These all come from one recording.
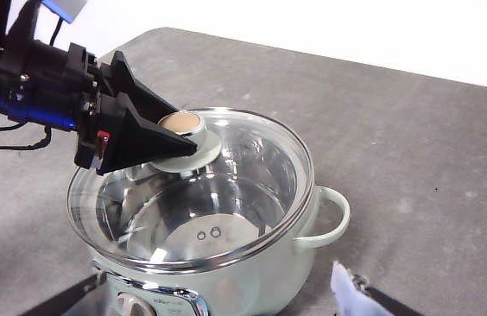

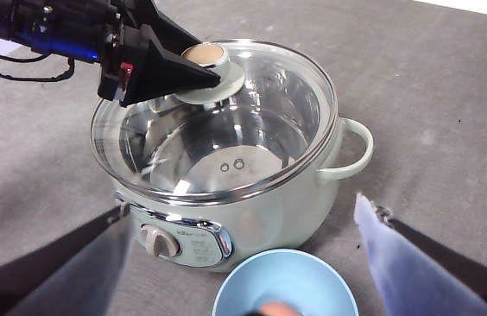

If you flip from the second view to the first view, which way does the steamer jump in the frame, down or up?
down
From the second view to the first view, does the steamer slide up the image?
no
